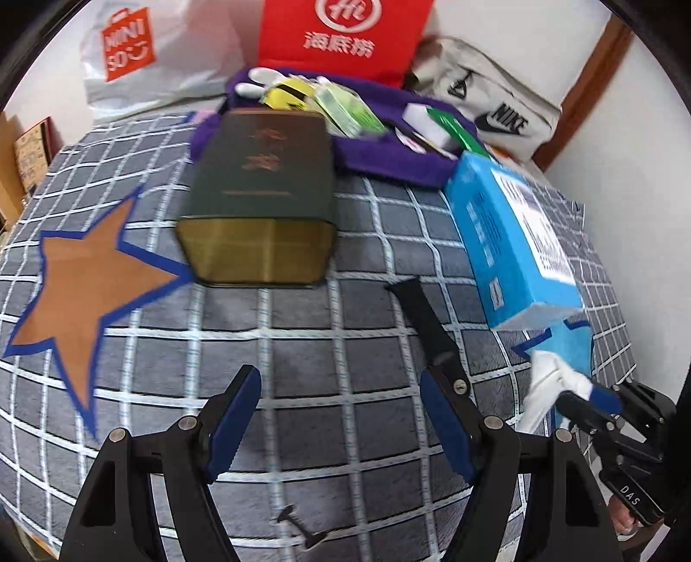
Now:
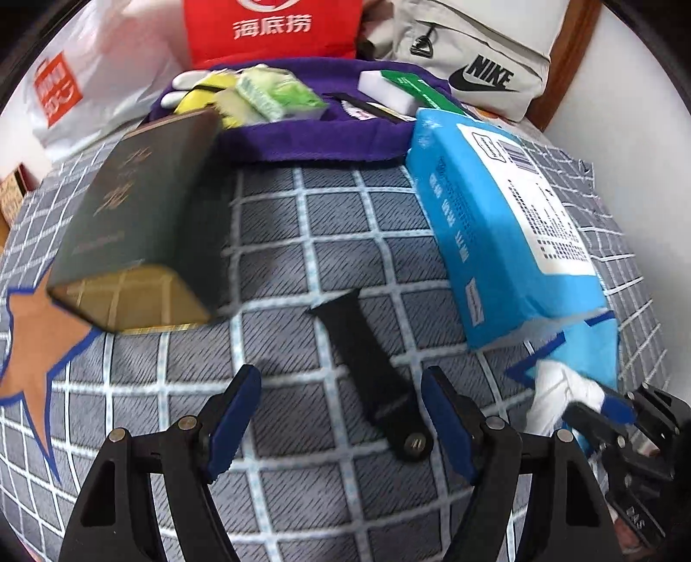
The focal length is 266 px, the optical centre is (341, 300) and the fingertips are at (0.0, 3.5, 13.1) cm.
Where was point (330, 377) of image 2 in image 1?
[403, 334]
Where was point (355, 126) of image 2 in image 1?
[419, 157]
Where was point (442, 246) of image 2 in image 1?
[471, 255]
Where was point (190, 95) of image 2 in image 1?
[275, 92]
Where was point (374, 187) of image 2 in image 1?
[423, 205]
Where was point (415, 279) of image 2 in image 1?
[454, 275]
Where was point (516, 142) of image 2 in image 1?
[527, 186]
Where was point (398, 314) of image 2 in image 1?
[445, 297]
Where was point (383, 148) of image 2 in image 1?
[433, 177]
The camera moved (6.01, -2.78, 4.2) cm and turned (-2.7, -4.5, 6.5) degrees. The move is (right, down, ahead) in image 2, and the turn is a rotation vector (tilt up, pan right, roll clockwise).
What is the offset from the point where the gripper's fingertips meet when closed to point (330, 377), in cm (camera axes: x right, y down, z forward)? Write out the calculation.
In image 1: (403, 334)
Lens distortion: small
Without the rotation = (403, 334) rotated by (2.7, 4.5, -6.5) degrees = (428, 313)
Disparity in x = 428 - 330 = 98 px
Pixels from centre = 428 - 341 = 87 px
Depth = (focal length * move right - pixels from centre * move ahead) / disparity = (266 * 6.01 - 87 * 4.2) / 98 = (1598.66 - 365.4) / 98 = 1233.26 / 98 = 12.6 cm
Right of the camera = (x - centre x) * depth / focal length = (330 - 341) * 12.6 / 266 = -0.5 cm
Down from the camera = (y - centre y) * depth / focal length = (377 - 300) * 12.6 / 266 = 3.6 cm
From the fingertips = (right, down, depth) - fingertips = (-0.5, 3.6, 12.6) - (0.0, 3.5, 13.1) = (-0.5, 0.1, -0.5) cm
Between the fingers? yes
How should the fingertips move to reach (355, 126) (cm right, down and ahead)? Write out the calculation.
In image 1: (419, 157)
Lens distortion: too large to triangulate
Estimated depth: about 15.3 cm
Right of the camera: about 0.9 cm
Down from the camera: about -11.8 cm
From the fingertips = (right, down, depth) - fingertips = (0.9, -11.8, 15.3) - (0.0, 3.5, 13.1) = (0.9, -15.3, 2.2) cm
Between the fingers? no
